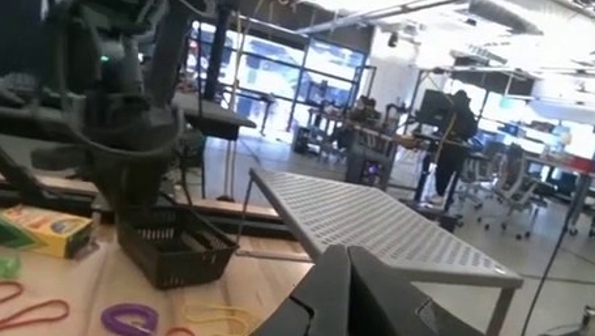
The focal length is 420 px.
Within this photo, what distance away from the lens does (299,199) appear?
51.2cm

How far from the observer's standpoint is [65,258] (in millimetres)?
514

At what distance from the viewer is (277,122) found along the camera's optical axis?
5.070 meters

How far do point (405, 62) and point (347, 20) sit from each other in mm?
859

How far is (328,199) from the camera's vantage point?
0.546 meters

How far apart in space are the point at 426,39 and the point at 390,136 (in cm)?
138.8

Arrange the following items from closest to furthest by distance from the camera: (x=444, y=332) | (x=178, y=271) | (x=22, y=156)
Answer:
1. (x=444, y=332)
2. (x=178, y=271)
3. (x=22, y=156)

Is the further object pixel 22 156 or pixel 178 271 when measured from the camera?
pixel 22 156

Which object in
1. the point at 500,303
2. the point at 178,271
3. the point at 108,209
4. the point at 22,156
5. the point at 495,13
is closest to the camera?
the point at 500,303

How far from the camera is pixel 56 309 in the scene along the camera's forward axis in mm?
413

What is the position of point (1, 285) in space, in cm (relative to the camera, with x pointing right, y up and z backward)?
(-30.0, -12.0, -43.1)

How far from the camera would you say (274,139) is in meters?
5.084

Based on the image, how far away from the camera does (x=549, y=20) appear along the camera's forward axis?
4769mm

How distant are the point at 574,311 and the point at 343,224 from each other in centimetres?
339.2

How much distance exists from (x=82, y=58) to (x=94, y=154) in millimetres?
97

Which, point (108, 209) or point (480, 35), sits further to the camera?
point (480, 35)

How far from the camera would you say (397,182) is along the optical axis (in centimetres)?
478.5

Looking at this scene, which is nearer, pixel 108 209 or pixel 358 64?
pixel 108 209

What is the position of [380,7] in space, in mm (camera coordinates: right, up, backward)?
(970, 1863, -4995)

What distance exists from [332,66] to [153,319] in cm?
493.5

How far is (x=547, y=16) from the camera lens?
4.764 meters

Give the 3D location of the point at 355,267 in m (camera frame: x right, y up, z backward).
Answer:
(0.012, -0.021, -0.089)

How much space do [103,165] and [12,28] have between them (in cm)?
419.9
